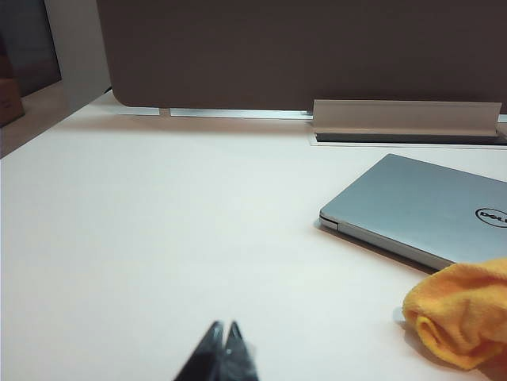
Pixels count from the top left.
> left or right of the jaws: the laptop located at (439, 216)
right
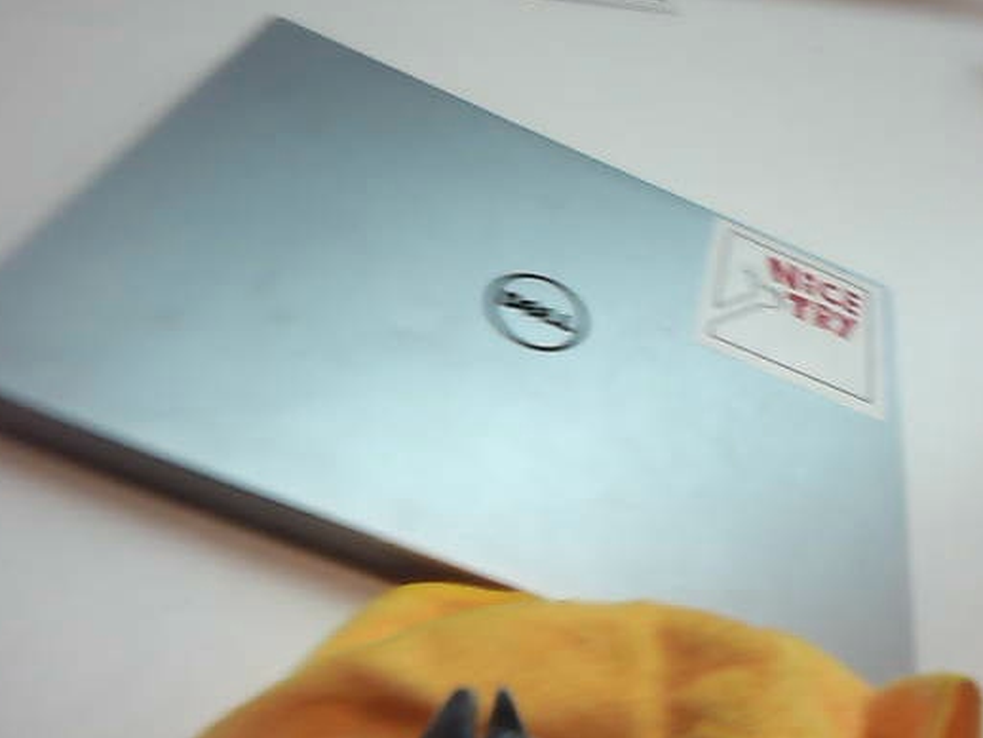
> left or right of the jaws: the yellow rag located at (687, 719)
right
